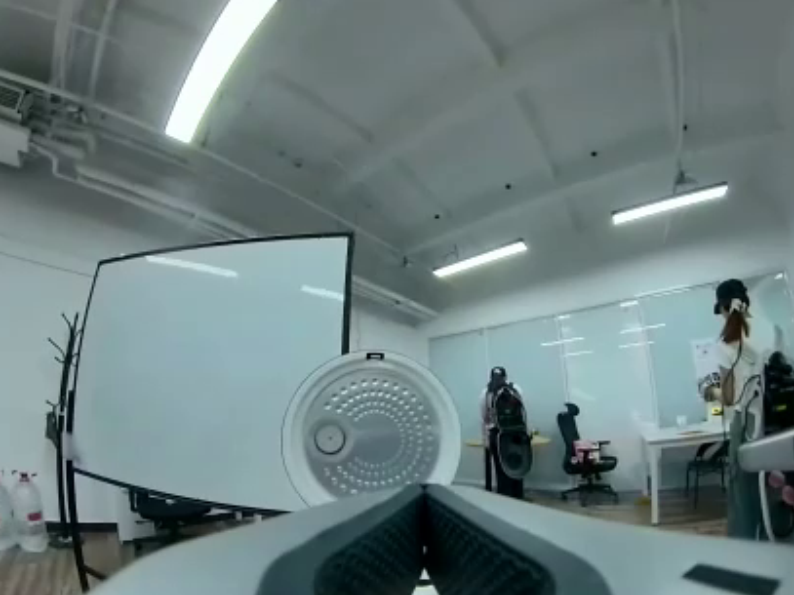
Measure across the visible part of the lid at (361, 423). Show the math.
Real span ≈ 26.1 cm
Opposite edges: (281, 437), (453, 409)
Apparent span = √((453 - 281)² + (437 - 409)²) = 174 px
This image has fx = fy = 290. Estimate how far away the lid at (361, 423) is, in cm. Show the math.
Distance = focal length × real span / apparent span = 290 × 26.1 / 174 = 43.5 cm
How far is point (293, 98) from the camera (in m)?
2.085
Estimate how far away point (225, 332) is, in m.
0.839
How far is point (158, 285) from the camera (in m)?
0.865
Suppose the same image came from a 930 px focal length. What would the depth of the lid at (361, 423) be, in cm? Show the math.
Distance = focal length × real span / apparent span = 930 × 26.1 / 174 = 139.5 cm
